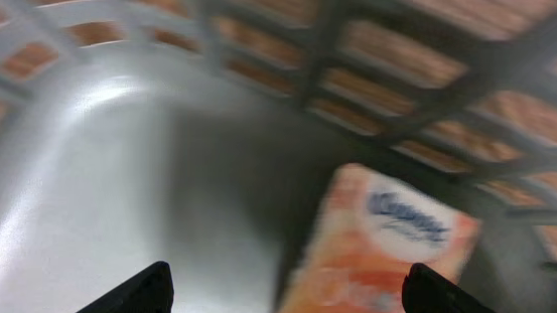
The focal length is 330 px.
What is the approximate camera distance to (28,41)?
11.2 cm

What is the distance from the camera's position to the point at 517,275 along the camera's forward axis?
0.421 feet

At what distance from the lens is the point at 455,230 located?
0.110m

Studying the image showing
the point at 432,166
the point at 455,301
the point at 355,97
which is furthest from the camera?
the point at 432,166

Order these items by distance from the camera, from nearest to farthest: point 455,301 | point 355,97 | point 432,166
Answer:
point 455,301
point 355,97
point 432,166

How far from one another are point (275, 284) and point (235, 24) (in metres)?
0.099

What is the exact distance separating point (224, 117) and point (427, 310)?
3.95 inches

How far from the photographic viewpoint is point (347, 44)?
0.078m

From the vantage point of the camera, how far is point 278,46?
0.303 feet

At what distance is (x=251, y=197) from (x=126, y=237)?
0.053m

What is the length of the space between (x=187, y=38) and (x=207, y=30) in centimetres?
1.4

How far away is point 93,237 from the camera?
13.3 cm

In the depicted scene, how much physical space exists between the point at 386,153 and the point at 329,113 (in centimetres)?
3.0

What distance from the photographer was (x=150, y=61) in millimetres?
133

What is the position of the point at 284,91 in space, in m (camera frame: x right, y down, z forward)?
(0.002, -0.023, 0.117)

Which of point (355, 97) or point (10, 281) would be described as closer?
point (355, 97)

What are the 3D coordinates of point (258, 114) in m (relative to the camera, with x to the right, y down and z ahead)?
(-0.008, -0.017, 0.136)

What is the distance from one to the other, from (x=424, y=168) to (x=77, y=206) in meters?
0.140

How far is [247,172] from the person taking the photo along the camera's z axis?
137 mm

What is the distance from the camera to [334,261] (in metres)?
0.108

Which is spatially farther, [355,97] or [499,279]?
[499,279]

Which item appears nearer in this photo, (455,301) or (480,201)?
(455,301)

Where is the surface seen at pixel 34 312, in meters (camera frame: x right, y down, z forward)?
(-0.097, 0.062, 0.130)
